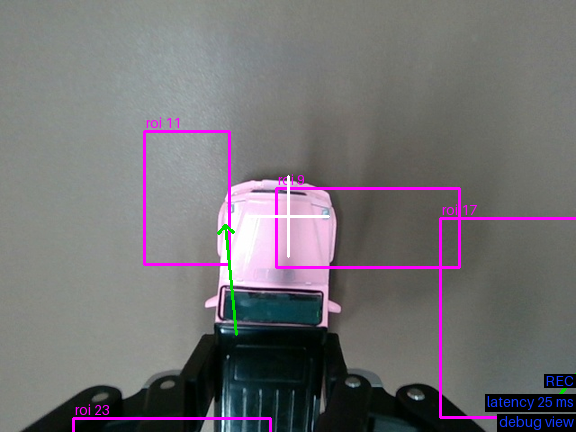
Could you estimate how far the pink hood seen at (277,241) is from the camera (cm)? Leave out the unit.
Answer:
13.9
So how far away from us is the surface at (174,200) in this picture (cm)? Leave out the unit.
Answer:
17.1
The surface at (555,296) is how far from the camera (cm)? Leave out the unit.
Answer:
18.6
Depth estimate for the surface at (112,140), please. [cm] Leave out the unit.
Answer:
16.4
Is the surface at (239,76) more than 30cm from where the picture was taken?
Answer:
no
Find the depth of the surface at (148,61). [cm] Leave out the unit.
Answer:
15.7
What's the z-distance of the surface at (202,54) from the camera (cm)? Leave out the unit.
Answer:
15.7
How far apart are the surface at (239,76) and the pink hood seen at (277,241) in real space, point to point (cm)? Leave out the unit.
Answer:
7.9
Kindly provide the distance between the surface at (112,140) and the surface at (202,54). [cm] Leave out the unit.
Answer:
5.8
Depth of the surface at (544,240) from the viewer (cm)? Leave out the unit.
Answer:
18.0
